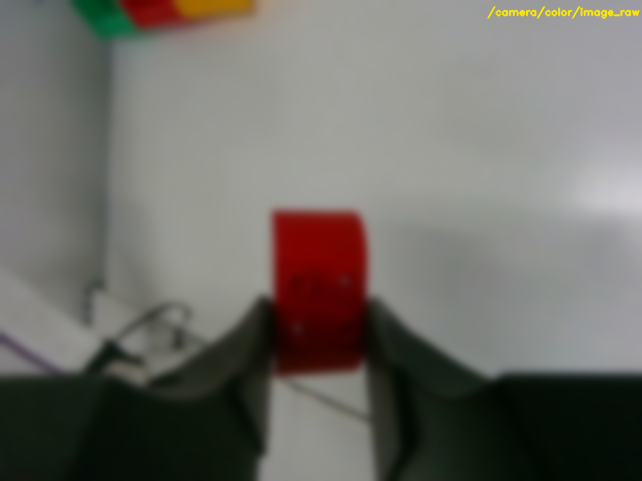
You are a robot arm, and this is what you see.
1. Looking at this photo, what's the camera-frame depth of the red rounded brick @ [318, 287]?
13.1 cm.
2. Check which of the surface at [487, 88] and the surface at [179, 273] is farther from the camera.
The surface at [179, 273].
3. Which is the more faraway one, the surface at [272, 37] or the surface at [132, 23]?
The surface at [132, 23].
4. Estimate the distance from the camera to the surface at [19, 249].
71.4 cm.
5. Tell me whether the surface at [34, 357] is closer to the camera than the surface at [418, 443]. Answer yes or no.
No.
